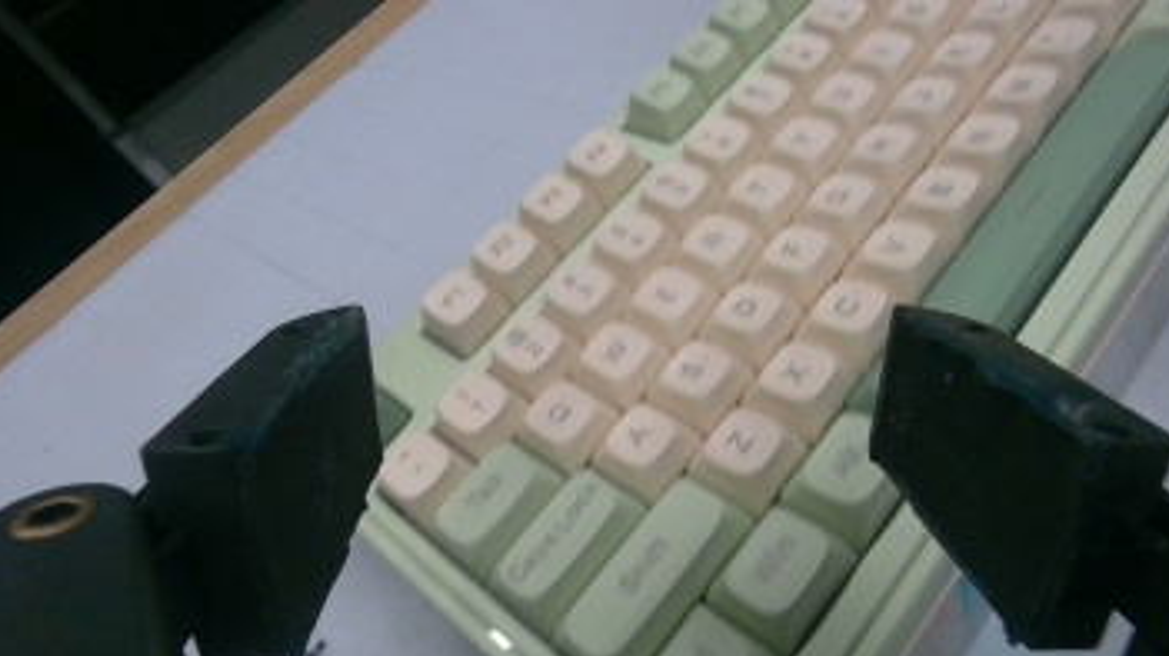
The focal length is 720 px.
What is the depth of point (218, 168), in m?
0.41
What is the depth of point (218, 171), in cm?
40.6
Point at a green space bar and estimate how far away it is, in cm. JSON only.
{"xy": [1007, 261], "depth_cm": 14.4}
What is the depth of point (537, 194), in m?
0.19
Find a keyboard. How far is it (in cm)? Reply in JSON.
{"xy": [944, 154], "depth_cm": 16.7}
